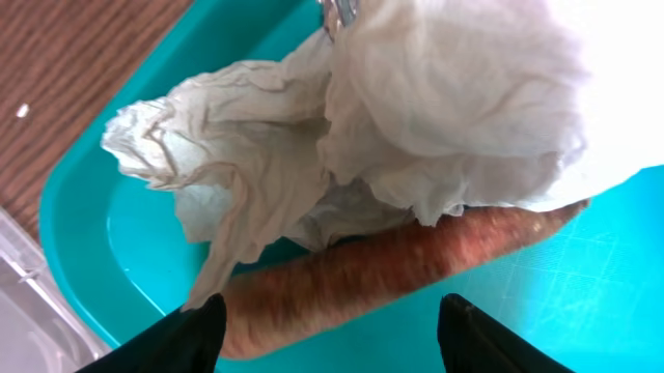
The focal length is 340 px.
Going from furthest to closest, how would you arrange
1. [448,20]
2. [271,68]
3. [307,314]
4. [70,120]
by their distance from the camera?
[70,120] > [307,314] > [271,68] > [448,20]

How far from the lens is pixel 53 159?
0.424ft

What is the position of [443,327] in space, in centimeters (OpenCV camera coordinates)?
(3.0, 3.9, 9.2)

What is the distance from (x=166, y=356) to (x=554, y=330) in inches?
4.77

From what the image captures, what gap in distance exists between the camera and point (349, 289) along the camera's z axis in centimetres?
9.6

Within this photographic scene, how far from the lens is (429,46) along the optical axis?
0.05 m

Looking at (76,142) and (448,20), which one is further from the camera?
(76,142)

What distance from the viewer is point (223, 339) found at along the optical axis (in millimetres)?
105

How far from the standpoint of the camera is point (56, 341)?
155 millimetres

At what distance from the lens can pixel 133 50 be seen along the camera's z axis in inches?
4.32

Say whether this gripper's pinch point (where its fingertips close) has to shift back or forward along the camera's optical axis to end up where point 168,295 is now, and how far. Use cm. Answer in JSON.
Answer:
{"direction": "forward", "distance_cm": 4.4}

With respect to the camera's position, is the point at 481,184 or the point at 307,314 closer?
the point at 481,184

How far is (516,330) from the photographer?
0.12m

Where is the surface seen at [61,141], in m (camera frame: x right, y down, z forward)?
(-0.103, -0.018, 0.126)

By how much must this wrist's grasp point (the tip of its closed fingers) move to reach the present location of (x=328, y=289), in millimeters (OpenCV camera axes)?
(0, -4, 2)

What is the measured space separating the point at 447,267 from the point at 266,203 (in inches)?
2.03

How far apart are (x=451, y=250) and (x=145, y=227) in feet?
0.36

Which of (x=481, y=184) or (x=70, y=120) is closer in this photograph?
(x=481, y=184)

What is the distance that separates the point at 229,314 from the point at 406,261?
56 millimetres

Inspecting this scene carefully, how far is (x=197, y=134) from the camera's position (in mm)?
81

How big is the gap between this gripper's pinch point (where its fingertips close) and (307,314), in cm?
0.8

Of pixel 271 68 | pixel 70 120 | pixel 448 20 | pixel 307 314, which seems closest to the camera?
pixel 448 20

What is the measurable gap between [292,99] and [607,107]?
0.06 meters

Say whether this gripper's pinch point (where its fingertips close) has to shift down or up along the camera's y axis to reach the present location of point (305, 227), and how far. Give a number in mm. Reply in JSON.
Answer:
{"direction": "up", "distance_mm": 22}

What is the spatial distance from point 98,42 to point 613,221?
0.568 ft

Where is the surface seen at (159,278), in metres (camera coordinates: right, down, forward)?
(-0.071, 0.037, 0.137)

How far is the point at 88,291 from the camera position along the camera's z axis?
0.13 m
